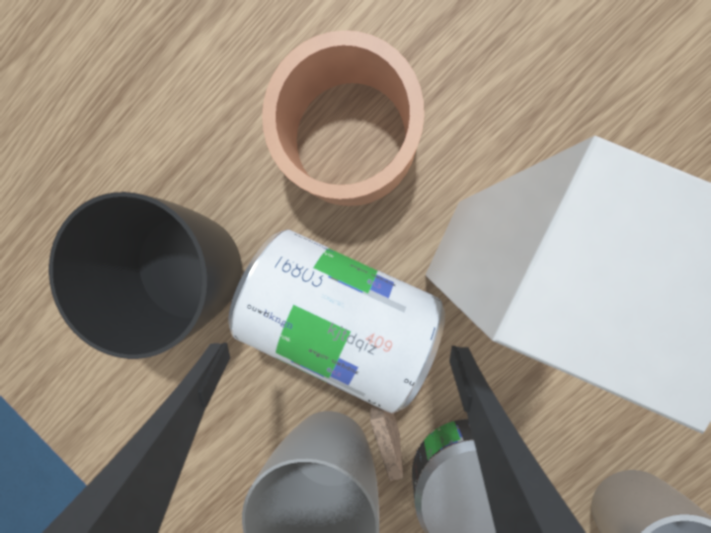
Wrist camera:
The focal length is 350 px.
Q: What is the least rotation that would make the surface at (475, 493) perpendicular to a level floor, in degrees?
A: 90
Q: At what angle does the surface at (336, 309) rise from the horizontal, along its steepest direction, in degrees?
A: 20
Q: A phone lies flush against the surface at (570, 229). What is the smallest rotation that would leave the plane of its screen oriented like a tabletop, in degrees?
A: 0
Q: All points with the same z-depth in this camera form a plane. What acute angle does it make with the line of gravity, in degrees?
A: 83
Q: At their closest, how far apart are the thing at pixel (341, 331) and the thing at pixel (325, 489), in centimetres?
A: 3
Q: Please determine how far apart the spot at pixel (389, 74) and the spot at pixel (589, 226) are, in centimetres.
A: 16
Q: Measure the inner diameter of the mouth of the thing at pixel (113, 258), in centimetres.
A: 9
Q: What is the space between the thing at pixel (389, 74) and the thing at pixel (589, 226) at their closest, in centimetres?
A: 4
